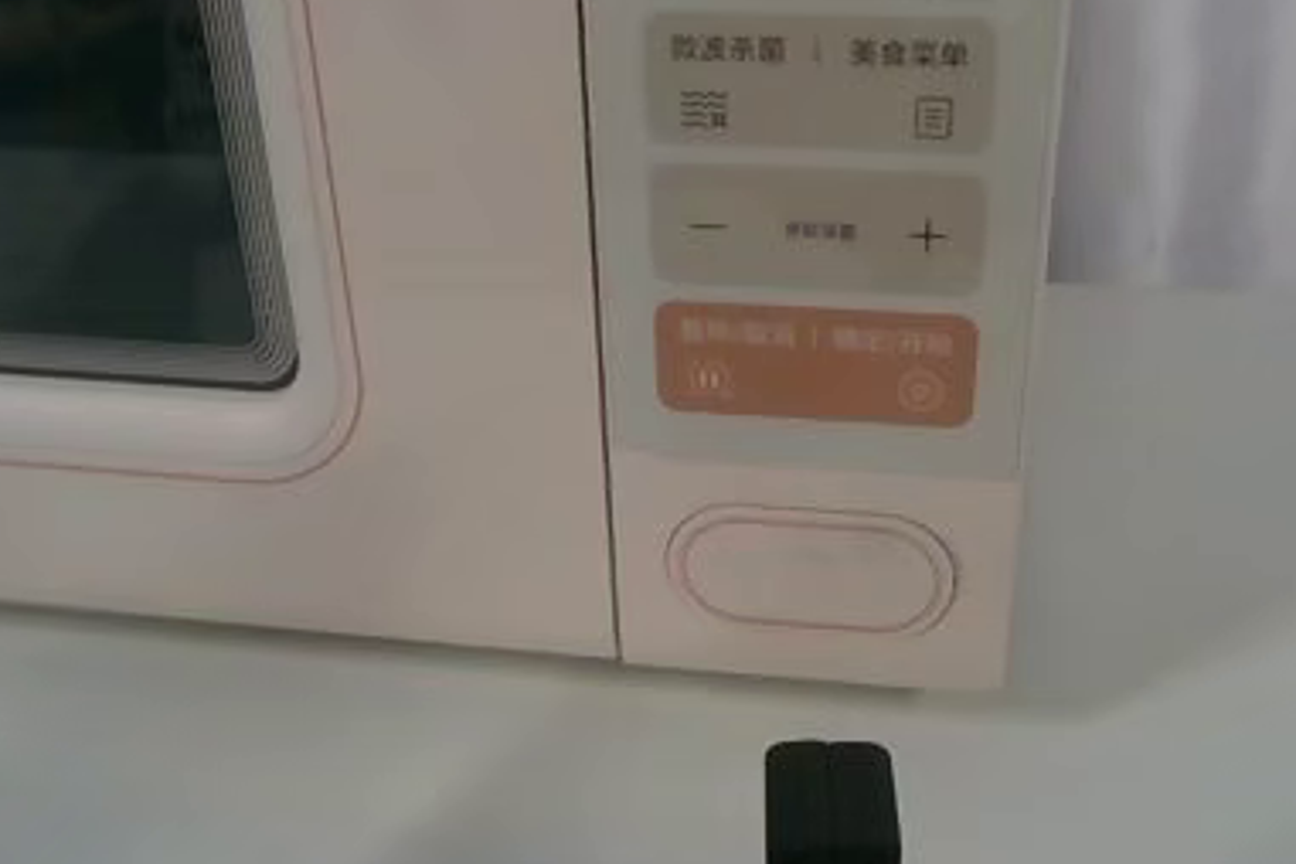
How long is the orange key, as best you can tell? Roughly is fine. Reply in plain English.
Based on the photo, the length of the orange key is estimated at 6 cm.
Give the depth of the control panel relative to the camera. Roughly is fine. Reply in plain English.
The depth of the control panel is 23 cm.
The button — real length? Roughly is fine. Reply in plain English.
The longest measurement of the button is around 6 cm.
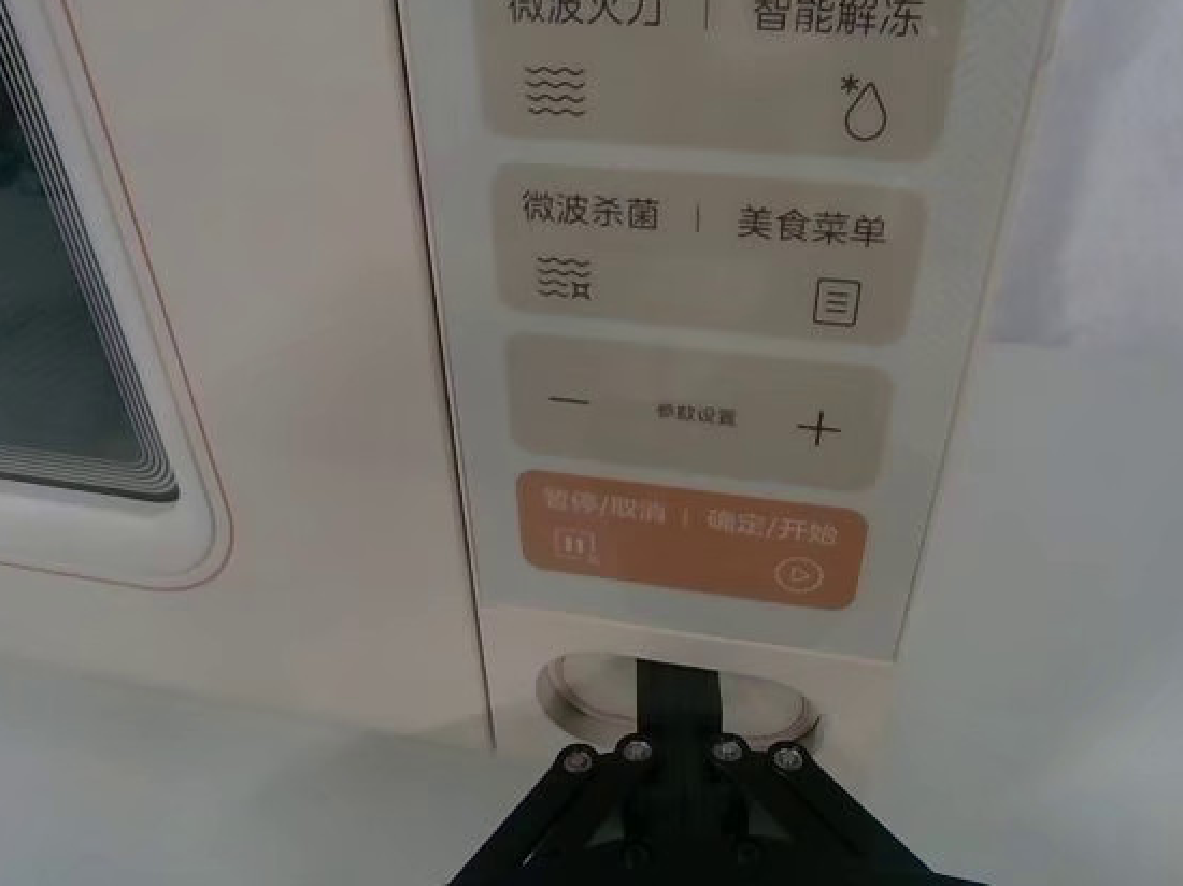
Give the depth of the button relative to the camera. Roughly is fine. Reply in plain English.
The depth of the button is 17 cm.
